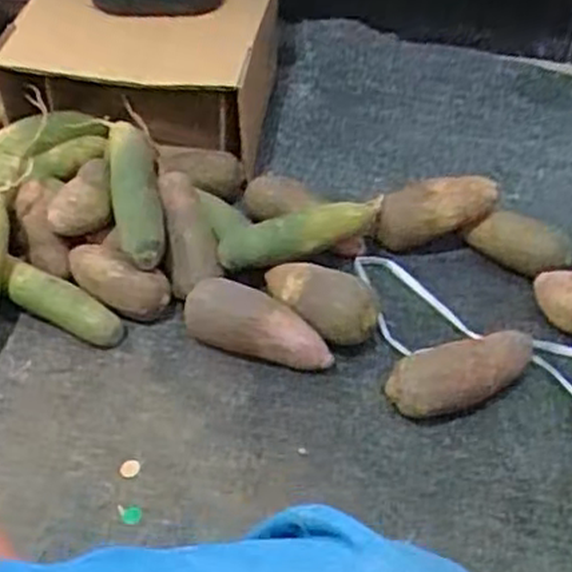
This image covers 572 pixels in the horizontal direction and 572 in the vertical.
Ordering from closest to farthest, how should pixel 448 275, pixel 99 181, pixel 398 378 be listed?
pixel 398 378
pixel 99 181
pixel 448 275

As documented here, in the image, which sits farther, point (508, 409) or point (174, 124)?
point (174, 124)

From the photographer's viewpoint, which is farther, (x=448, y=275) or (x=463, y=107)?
(x=463, y=107)

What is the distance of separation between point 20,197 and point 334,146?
0.474 meters

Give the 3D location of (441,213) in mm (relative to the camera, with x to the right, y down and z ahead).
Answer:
(195, -91, 1011)

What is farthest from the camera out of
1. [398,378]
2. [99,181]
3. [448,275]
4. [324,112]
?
[324,112]

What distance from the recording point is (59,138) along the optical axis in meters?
1.065

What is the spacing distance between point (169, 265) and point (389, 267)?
282 millimetres

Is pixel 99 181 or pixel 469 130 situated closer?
pixel 99 181

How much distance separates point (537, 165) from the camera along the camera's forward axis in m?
1.196

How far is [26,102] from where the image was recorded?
3.440ft

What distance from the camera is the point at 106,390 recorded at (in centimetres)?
88.2

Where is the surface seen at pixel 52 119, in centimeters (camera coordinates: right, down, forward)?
(-31.1, -22.1, 105.9)

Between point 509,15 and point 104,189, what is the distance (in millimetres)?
722

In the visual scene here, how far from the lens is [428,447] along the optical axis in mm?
842

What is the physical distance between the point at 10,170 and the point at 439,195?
528 mm

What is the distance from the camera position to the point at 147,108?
3.643ft

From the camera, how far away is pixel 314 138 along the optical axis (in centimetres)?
119.9

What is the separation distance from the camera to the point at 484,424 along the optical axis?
0.863m

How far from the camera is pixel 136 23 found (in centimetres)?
113.8

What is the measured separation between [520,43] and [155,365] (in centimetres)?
83.8

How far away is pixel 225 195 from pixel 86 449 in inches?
15.19

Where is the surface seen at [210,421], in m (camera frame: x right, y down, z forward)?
(-0.081, 0.146, 0.846)
